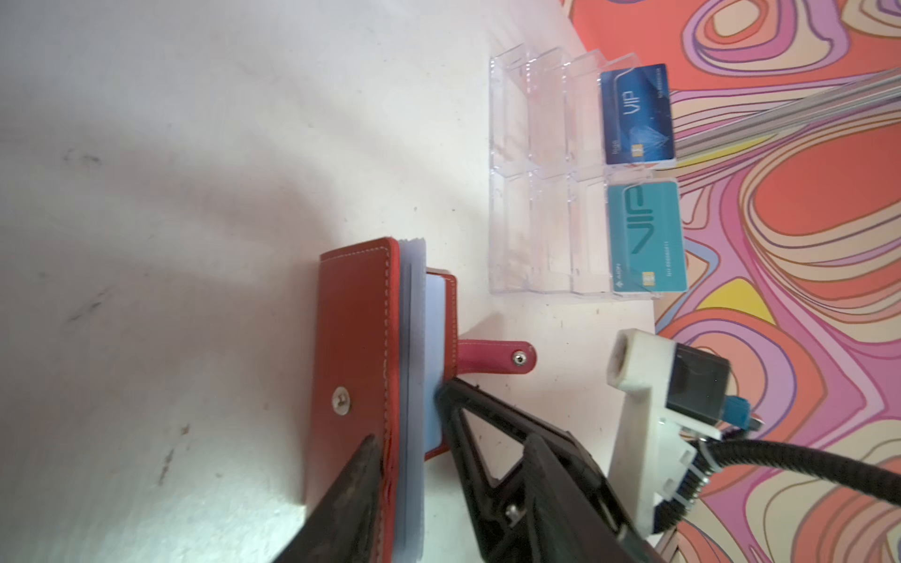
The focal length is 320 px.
**Question:** whats the distance gripper tips -> the blue credit card located at column 636, row 110
A rough figure will do.
**Answer:** 31 cm

